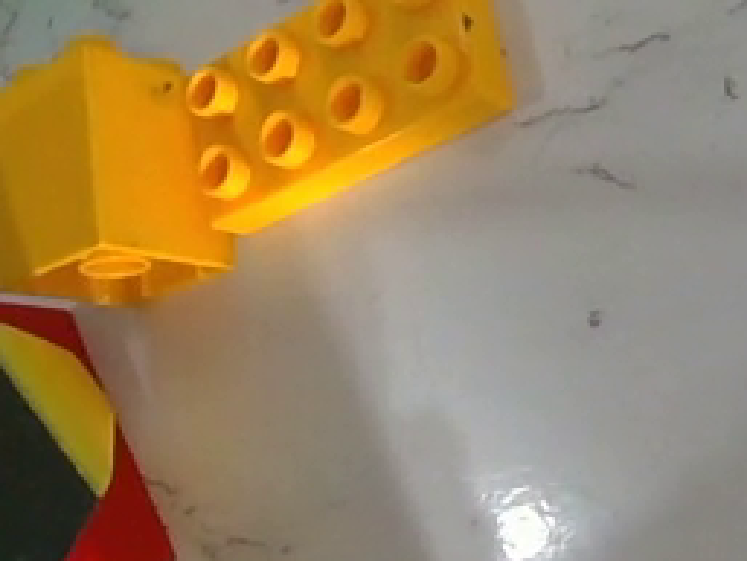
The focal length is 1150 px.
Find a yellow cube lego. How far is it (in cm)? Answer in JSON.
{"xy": [97, 219], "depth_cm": 19.7}
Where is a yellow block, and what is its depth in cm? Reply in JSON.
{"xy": [388, 65], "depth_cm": 19.3}
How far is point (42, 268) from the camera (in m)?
0.20
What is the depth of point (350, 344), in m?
0.20
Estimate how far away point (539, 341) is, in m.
0.18
